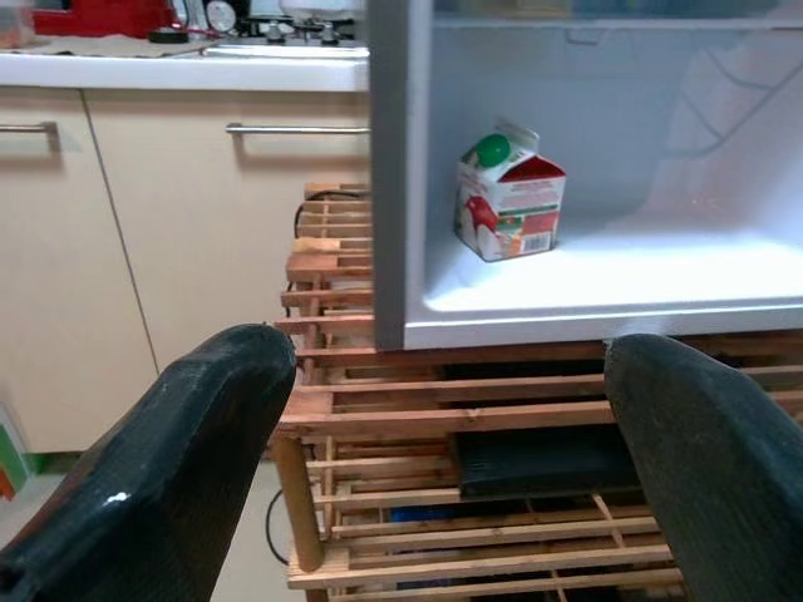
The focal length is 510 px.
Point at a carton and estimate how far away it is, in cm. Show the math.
Location: (510, 195)
Edges: (506, 258), (514, 126)
Span in the image = √((514 − 506)² + (258 − 126)²) = 132 px
Real span ≈ 11.0 cm
Distance from the camera = focal length × real span ÷ span in the image = 510 × 11.0 ÷ 132 = 42.5 cm
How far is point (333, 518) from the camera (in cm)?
48.5
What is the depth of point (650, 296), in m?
0.406
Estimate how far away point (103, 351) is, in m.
0.884
